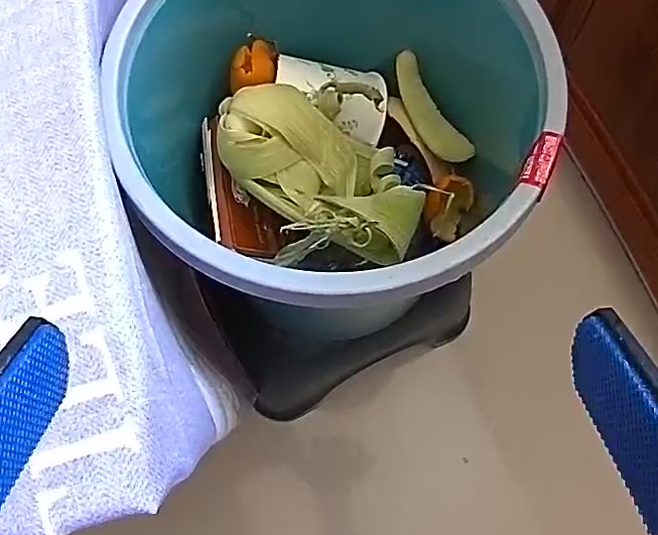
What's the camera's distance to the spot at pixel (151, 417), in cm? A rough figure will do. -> around 19 cm
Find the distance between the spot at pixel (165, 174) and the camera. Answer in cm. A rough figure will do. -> around 36 cm
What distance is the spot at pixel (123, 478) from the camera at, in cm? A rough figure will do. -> around 18 cm
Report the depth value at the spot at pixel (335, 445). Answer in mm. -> around 642 mm
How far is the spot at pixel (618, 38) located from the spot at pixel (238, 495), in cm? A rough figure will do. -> around 59 cm
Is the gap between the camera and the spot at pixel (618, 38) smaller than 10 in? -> no
